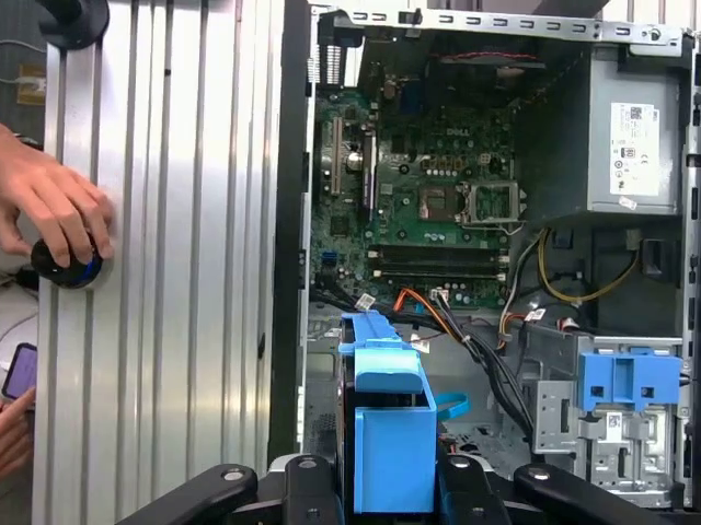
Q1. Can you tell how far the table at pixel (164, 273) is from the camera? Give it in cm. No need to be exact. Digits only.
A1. 50

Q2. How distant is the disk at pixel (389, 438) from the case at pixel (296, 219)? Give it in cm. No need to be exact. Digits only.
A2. 25

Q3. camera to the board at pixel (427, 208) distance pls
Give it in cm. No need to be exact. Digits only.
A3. 50

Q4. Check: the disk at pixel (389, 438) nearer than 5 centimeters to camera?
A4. no

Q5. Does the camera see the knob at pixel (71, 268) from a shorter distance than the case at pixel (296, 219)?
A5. no

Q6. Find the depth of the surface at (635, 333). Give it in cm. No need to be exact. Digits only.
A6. 42

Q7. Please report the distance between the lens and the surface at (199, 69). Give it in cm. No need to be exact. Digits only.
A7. 51

